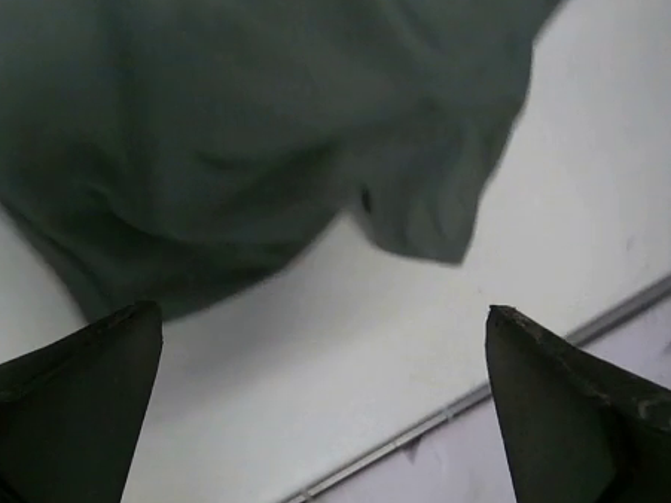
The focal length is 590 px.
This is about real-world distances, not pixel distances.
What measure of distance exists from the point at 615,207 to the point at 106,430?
310 mm

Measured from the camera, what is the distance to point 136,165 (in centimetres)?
20.4

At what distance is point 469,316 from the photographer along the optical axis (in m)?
0.326

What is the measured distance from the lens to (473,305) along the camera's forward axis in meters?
0.325

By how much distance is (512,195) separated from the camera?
0.990ft

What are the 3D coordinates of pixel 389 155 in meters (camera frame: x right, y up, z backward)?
(0.023, 0.042, -0.254)

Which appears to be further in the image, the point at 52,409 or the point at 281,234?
the point at 281,234

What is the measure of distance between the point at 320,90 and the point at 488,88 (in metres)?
0.079

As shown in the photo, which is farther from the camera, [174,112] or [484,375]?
[484,375]

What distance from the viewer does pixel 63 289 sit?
0.229 m

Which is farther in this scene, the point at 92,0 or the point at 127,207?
the point at 127,207

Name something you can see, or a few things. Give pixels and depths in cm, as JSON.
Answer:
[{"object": "shirt", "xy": [249, 82], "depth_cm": 20.8}]

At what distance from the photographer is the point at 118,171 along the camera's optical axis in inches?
8.03

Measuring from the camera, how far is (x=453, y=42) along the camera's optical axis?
0.795ft

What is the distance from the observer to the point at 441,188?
267 mm

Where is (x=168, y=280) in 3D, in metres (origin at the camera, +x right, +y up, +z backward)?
(-0.068, -0.012, -0.241)

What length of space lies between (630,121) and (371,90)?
6.54 inches

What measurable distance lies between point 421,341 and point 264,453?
10.3cm
